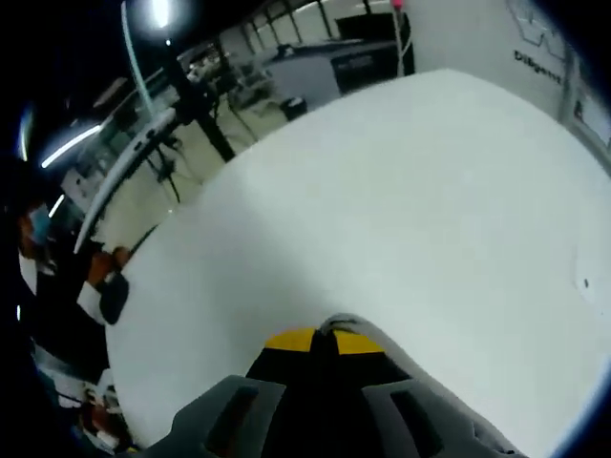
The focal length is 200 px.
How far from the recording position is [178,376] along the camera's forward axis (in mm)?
123

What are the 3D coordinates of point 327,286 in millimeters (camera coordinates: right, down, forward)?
(6, 35, 142)

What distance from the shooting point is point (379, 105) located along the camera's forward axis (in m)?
0.276

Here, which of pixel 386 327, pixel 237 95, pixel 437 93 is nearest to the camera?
pixel 386 327

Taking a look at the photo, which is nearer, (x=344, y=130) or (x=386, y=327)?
(x=386, y=327)

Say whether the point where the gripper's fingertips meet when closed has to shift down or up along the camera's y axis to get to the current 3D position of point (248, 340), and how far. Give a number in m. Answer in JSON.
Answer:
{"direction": "down", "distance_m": 0.023}

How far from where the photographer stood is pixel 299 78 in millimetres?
1538

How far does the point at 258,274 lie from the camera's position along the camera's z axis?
16.2cm

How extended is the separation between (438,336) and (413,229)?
8.4 cm

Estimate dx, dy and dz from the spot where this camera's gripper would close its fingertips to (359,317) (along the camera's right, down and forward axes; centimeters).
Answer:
(1.5, -0.3, -0.3)

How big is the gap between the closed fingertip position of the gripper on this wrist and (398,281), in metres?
0.050

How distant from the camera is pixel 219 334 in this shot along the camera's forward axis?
14.0 centimetres

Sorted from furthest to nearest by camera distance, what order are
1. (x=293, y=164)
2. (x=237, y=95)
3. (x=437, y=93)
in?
1. (x=237, y=95)
2. (x=437, y=93)
3. (x=293, y=164)

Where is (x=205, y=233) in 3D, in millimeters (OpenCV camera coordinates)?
(-133, -6, 209)

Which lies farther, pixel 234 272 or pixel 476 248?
pixel 234 272

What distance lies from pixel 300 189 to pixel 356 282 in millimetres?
114

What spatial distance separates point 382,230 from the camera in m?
0.155

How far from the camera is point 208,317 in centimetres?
15.1

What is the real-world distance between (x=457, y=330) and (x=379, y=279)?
0.069 m

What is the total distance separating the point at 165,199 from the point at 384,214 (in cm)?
250.7

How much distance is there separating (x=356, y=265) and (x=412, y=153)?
14.8 cm

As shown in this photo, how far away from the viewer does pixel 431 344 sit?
0.334 ft

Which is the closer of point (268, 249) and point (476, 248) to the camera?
point (476, 248)

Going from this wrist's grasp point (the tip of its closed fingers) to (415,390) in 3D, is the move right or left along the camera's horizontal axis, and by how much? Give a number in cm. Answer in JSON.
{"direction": "right", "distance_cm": 2.5}

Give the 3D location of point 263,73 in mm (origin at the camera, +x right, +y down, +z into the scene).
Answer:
(-786, -2292, 2033)

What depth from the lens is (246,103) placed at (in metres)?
2.597

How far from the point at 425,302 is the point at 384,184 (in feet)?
0.372
